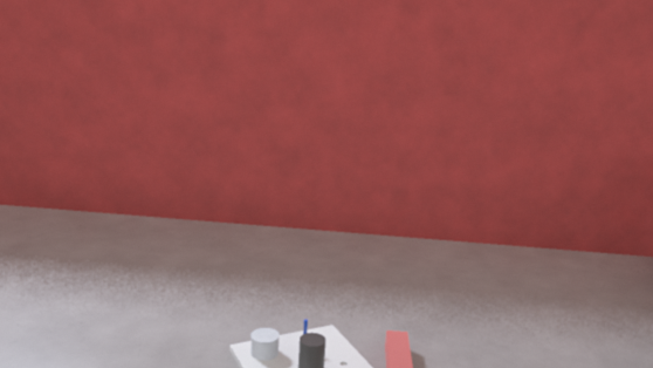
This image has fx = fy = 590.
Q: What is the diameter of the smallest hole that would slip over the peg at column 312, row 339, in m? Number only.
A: 0.031
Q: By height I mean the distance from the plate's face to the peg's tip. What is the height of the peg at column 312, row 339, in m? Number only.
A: 0.041
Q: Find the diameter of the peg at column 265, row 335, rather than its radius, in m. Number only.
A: 0.034
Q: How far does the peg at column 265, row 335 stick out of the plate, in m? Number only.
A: 0.025
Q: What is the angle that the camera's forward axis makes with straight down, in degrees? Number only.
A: 74
